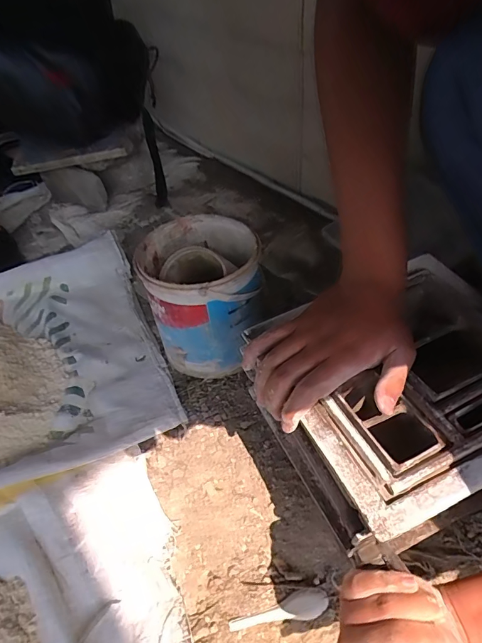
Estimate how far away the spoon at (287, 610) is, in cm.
47.3
